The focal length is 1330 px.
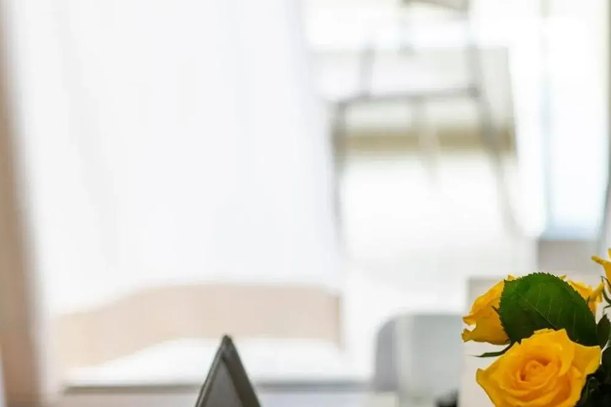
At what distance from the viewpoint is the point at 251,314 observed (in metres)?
3.12

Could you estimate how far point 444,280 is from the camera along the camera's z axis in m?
3.66

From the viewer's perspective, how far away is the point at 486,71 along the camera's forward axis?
4.00m

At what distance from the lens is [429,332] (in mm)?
2301

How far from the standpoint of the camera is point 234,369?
1.44 metres

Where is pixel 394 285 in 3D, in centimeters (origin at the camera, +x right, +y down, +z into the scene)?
(24, 23, 365)

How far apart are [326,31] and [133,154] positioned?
1383 mm

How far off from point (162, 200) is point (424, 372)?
1101mm

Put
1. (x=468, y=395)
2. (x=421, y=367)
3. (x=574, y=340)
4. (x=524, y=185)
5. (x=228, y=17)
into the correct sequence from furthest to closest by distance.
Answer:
(x=524, y=185) > (x=228, y=17) > (x=421, y=367) > (x=468, y=395) > (x=574, y=340)

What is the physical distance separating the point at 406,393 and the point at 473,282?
23cm

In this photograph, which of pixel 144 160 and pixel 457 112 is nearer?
pixel 144 160

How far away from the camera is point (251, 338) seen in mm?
3137

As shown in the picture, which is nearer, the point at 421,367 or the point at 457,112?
the point at 421,367

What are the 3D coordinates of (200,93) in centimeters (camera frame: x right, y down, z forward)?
(-23, -24, 294)

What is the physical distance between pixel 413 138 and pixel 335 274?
169cm

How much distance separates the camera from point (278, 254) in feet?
9.98

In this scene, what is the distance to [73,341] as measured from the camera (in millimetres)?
3200

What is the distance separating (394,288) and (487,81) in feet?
2.59

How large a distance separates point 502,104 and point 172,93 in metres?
1.51

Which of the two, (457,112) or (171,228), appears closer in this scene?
(171,228)

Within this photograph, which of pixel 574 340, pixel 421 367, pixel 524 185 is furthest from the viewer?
pixel 524 185

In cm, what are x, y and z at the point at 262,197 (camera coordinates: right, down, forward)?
(-10, -1, 300)

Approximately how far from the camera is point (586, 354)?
940 millimetres
